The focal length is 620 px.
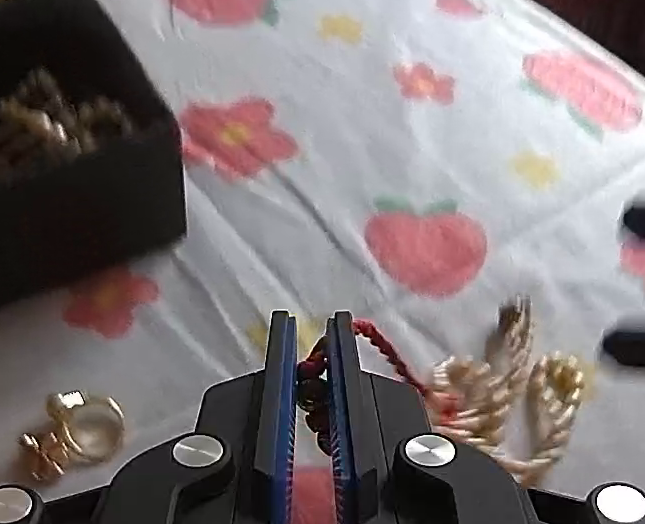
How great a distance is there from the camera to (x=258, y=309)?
21.4 centimetres

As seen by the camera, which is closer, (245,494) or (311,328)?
(245,494)

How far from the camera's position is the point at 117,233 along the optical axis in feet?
0.674

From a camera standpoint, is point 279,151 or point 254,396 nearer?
point 254,396

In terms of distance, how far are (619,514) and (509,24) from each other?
35.9 centimetres

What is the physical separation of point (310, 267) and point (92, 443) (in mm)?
101

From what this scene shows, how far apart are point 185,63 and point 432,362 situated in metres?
0.198

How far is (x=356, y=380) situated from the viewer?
98 mm

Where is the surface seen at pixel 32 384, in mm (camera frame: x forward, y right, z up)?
(184, -94, -43)

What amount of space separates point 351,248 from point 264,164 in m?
0.056

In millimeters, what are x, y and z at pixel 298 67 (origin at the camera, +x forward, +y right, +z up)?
(308, -12, 100)

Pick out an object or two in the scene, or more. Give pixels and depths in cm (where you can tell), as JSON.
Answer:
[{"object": "flowered sheet", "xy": [413, 118], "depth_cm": 29.0}, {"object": "red cord", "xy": [397, 362]}]

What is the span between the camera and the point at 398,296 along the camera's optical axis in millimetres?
224

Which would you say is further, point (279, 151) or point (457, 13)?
point (457, 13)

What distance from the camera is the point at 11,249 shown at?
0.597 feet

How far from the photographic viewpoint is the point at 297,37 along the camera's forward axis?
1.072 ft

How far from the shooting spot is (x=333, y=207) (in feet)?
0.814

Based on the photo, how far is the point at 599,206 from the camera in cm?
26.6
